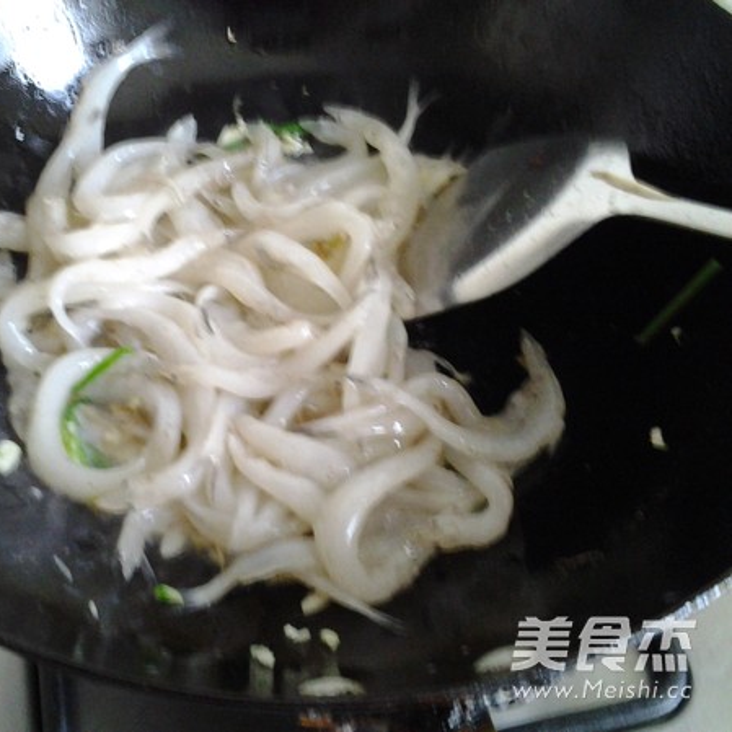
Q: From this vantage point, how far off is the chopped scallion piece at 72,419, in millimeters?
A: 413 millimeters
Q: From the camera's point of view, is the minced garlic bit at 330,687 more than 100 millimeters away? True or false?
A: true
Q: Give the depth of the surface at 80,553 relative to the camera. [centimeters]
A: 39.0 centimeters
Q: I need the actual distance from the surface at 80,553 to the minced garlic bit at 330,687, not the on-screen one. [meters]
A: 0.090 meters
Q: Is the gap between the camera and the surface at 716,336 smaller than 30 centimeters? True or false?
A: false
